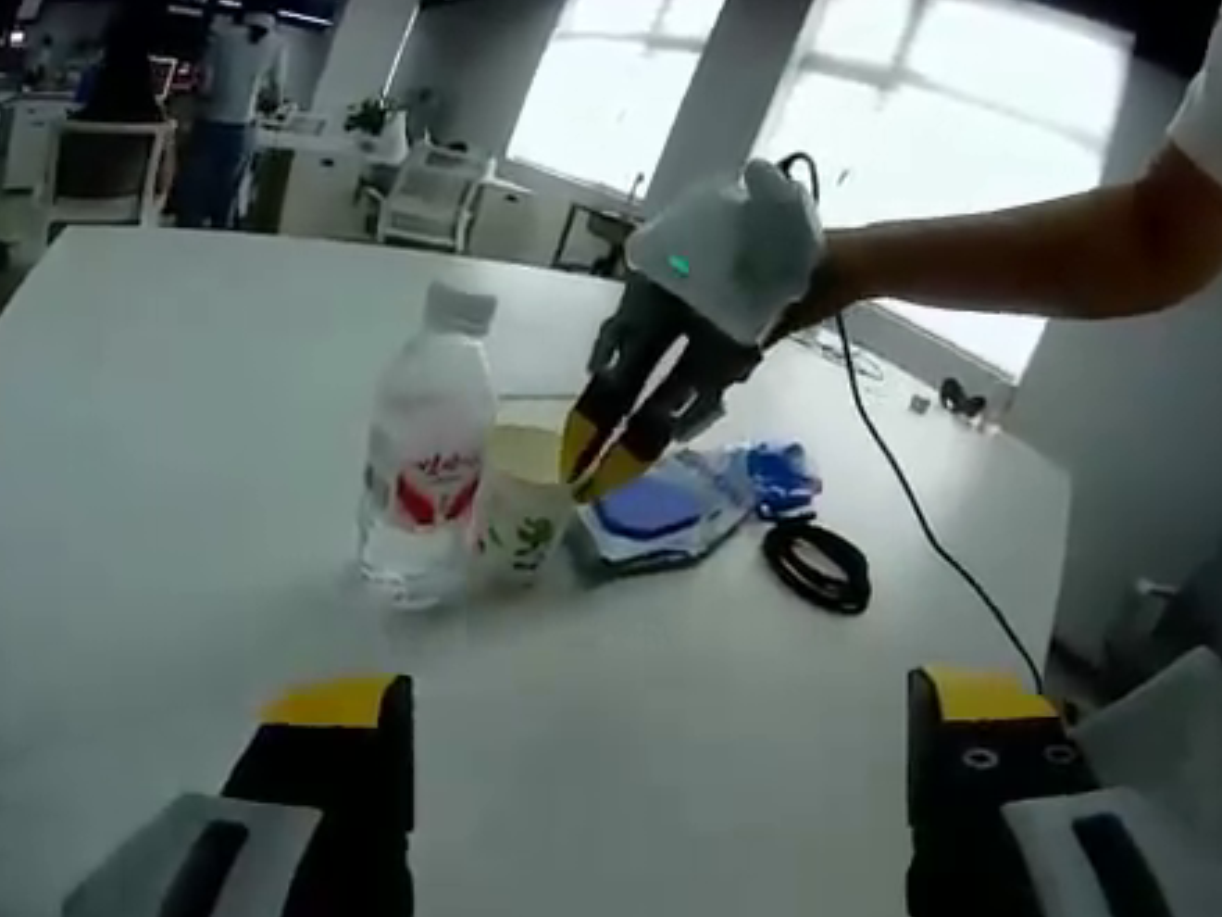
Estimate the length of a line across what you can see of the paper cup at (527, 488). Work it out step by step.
Physical span ≈ 9.5 cm
Opposite edges: (520, 581), (532, 426)
Span in the image = √((532 - 520)² + (581 - 426)²) = 155 px
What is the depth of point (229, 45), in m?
1.594
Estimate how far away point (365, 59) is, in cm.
446.9
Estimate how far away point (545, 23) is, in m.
4.087
